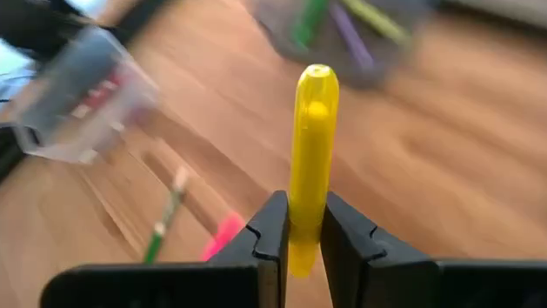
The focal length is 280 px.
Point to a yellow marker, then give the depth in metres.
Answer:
[312,153], 0.081 metres

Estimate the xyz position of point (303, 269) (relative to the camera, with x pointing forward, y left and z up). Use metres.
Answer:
(0.101, -0.011, -0.041)

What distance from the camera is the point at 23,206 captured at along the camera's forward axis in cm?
47.7

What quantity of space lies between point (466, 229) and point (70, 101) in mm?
629

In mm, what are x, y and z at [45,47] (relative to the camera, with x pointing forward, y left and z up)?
(468, 375, 175)

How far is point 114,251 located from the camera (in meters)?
0.389

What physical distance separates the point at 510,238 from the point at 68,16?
696mm

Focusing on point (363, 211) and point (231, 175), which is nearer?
point (363, 211)

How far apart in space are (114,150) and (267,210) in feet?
1.482

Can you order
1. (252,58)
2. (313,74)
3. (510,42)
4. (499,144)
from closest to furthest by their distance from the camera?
(313,74) → (499,144) → (510,42) → (252,58)

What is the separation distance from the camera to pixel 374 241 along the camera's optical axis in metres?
0.067

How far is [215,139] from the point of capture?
1.325 feet

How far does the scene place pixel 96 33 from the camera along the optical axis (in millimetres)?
464

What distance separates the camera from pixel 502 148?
286 mm

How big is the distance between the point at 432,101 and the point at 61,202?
0.557 metres

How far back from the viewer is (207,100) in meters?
0.436

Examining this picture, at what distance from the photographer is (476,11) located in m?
0.346

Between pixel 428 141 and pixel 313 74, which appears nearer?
pixel 313 74
